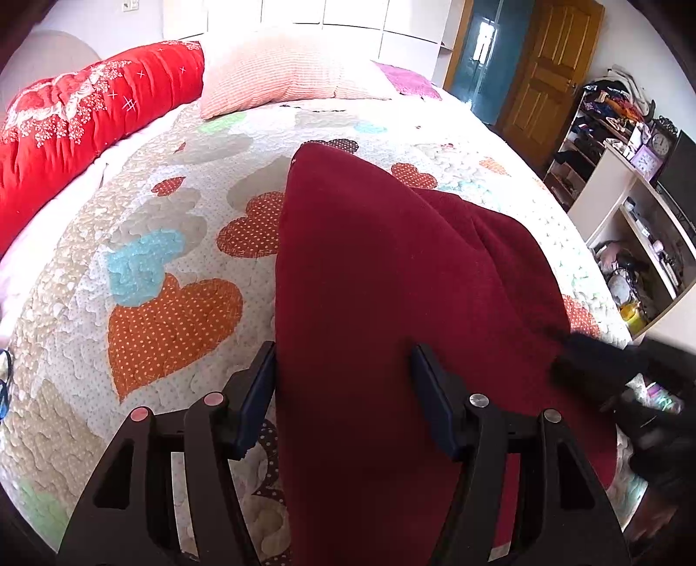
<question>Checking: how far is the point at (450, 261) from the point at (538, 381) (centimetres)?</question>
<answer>8.6</answer>
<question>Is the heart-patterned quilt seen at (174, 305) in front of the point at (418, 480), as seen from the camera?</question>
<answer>No</answer>
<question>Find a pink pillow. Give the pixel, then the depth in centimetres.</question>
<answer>(283, 74), 36.5 cm</answer>
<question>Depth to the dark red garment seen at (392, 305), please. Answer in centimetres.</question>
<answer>11.8</answer>
